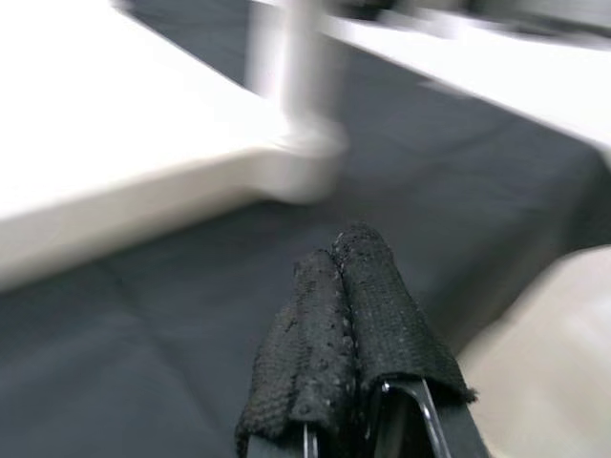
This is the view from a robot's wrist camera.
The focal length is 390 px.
Looking at this photo, what's the depth of pixel (202, 183)? Answer in mm. Just the number.
223
Looking at this photo, what's the depth of pixel (299, 282)? Answer in mm. Just the number.
78
Looking at this photo, what's the depth of pixel (347, 423)? Answer in mm. Just the number.
56
Looking at this photo, what's the depth of pixel (143, 195)? Answer in mm. Just the number.
201
Looking at this photo, what's the depth of pixel (450, 145)? Answer in mm. Just the number.
349
Looking at this photo, what's the depth of pixel (124, 303)? Answer in mm. Just the number.
170
Length of the straight line joining pixel (202, 183) and pixel (450, 145)? Answer in mm. Just the number.
231
Give me the range from the camera to pixel (176, 233). Answer in mm. Just the number.
208
